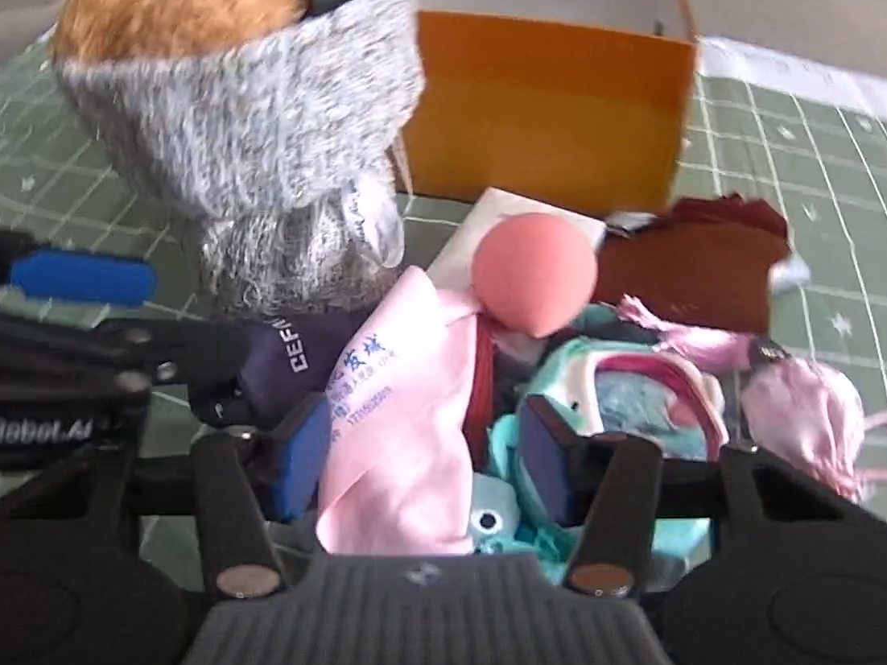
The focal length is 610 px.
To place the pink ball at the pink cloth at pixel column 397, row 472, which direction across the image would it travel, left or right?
left
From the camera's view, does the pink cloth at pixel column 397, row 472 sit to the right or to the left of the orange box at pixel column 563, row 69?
left
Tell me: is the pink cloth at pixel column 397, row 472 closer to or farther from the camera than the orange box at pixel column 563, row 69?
closer
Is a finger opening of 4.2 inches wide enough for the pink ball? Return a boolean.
true
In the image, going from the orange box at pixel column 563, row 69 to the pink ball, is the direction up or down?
down
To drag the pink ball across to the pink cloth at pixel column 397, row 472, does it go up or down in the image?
down
